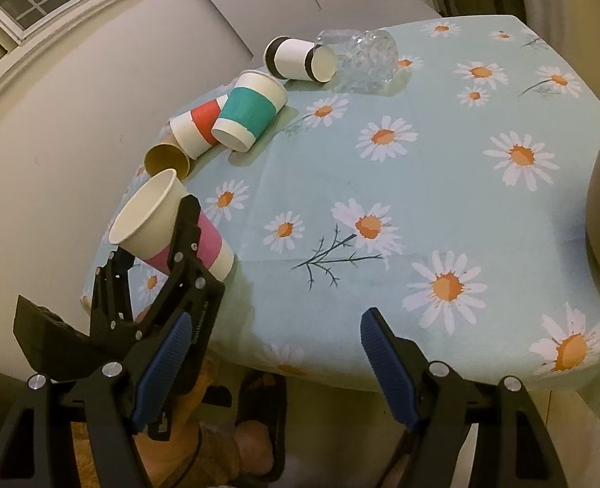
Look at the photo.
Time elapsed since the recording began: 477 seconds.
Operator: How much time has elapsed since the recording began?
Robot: 477 seconds.
Operator: What is the distance between the camera and the point at (384, 330)?
Robot: 0.097 m.
Operator: Which is the closer of the two, the point at (123, 131) or the yellow cup at (167, 160)?
Robot: The yellow cup at (167, 160).
Operator: I'd like to know which is nearer the camera: the point at (177, 436) or the point at (231, 39).
Robot: The point at (177, 436).
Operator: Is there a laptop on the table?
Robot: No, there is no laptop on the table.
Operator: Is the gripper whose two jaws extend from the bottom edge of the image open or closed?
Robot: That gripper is open.
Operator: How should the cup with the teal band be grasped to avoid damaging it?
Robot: Gently, without squeezing hard.
